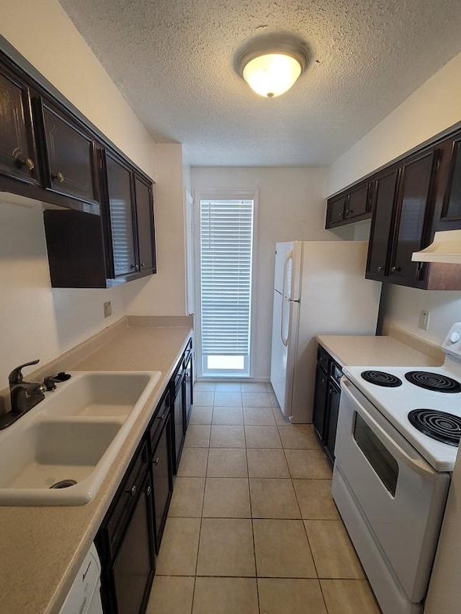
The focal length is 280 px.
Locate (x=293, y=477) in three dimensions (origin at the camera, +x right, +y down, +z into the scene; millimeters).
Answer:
(464, 1270, 2085)

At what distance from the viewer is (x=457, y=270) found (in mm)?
1620

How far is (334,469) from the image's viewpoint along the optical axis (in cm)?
188

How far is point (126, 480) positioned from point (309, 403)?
205 centimetres

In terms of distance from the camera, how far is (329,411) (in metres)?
2.20

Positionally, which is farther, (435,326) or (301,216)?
(301,216)

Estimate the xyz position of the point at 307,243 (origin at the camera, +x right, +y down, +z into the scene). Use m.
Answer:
(0.64, -0.53, 2.38)

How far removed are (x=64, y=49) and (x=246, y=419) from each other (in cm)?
284

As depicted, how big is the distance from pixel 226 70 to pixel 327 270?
1.55 meters

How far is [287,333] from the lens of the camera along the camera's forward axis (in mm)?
2584

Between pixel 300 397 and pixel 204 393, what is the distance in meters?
1.15

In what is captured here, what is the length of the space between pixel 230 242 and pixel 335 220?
3.72 ft

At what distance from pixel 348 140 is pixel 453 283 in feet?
4.87

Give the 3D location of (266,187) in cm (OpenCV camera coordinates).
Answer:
(40, -133, 317)

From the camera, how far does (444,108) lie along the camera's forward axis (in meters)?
1.45

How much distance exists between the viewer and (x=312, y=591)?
1.38 m

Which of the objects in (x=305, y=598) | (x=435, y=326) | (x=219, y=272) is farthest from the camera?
(x=219, y=272)

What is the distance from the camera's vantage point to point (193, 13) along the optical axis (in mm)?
1133

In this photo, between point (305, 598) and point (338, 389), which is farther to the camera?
point (338, 389)

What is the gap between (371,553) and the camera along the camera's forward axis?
1355 millimetres

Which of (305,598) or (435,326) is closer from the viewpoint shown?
(305,598)

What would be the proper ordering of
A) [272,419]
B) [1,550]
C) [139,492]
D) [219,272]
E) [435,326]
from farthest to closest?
[219,272], [272,419], [435,326], [139,492], [1,550]

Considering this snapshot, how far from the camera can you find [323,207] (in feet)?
10.5
